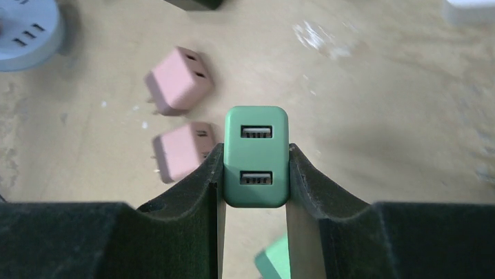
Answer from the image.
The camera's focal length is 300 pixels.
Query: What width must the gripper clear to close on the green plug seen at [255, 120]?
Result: 25 millimeters
